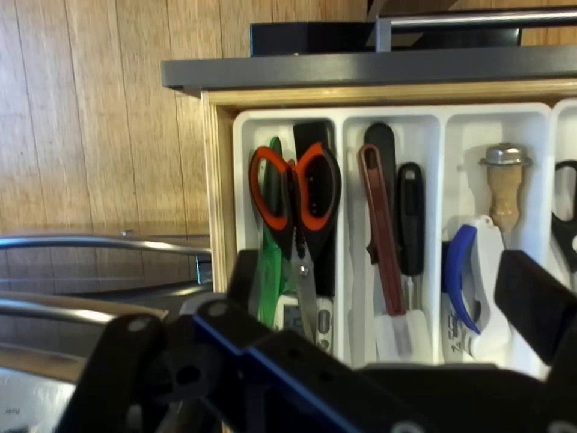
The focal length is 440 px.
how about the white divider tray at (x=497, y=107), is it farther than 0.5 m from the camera No.
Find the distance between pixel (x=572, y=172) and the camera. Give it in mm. Around 409 mm.
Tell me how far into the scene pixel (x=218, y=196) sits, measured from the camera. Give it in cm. Around 38.1 cm.
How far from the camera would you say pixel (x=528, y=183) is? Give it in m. Around 0.404 m.
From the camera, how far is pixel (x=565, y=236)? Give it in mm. Around 416 mm.
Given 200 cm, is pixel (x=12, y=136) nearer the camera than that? Yes.
